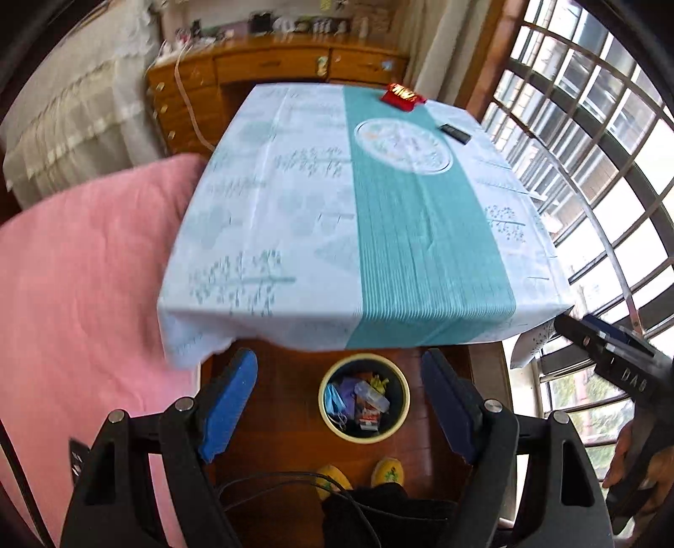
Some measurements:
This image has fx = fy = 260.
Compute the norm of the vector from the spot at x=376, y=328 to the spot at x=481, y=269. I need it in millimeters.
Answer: 173 mm
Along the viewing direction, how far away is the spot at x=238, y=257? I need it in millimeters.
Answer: 291 mm
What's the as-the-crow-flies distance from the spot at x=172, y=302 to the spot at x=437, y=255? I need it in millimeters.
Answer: 336 mm
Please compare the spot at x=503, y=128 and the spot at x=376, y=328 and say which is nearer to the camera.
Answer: The spot at x=376, y=328
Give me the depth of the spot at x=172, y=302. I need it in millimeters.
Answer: 258 mm
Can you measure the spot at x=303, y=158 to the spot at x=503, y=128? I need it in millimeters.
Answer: 797 mm
